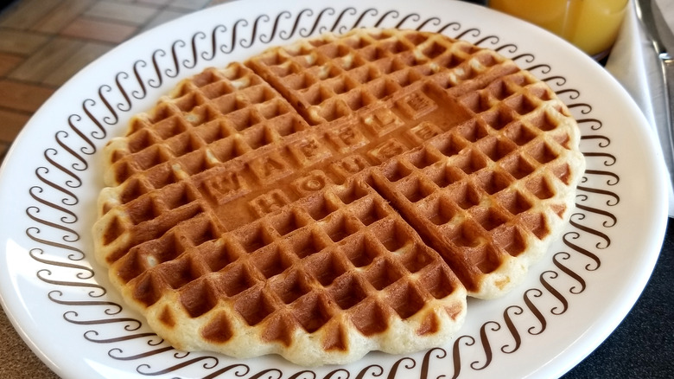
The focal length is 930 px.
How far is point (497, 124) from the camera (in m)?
0.371
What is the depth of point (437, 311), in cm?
29.8
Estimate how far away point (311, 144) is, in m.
0.361
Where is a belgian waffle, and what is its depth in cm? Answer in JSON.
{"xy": [335, 195], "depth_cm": 33.7}
